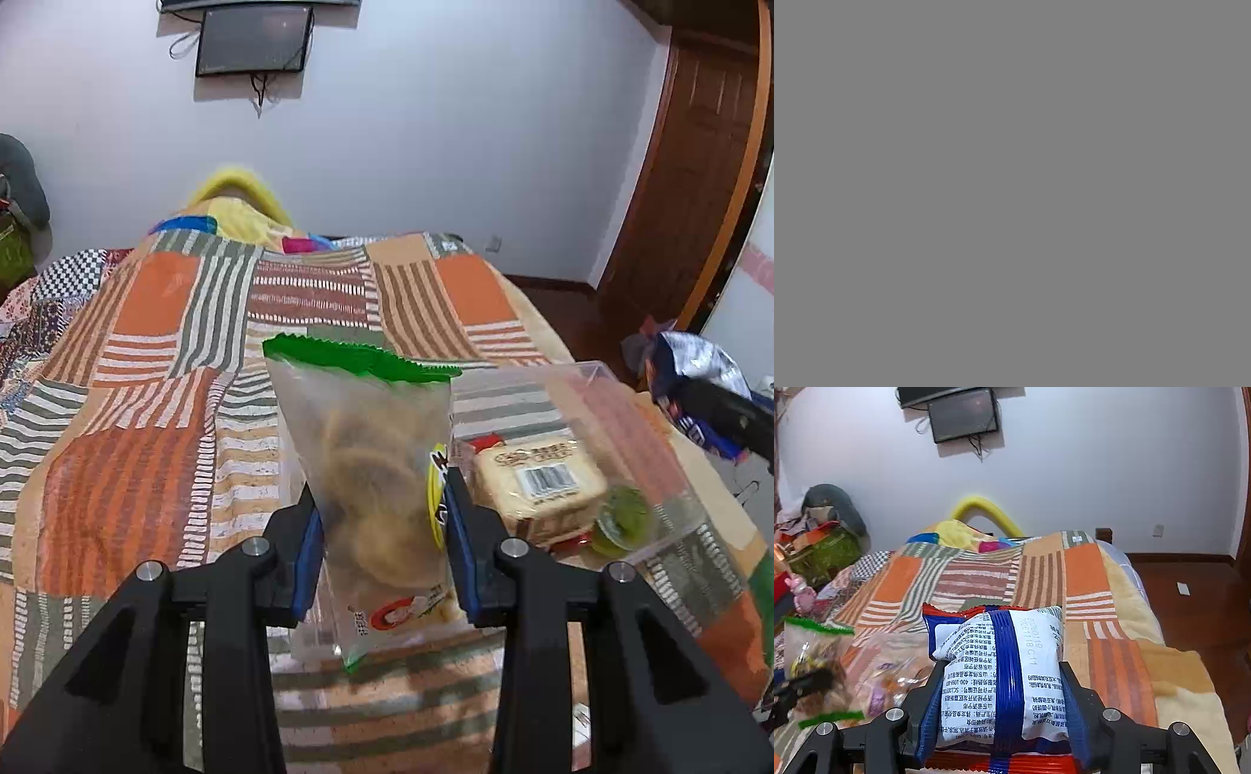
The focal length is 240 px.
- the screen at pixel (964, 413) farther than pixel (981, 644) by: 104.3 centimeters.
- the cookie bag at pixel (810, 659) z distance from camera: 15.7 centimeters.
- which farther pixel (1112, 501) or pixel (1033, 408): Pixel (1112, 501).
- pixel (941, 628) depth from viewpoint: 12.2 centimeters.
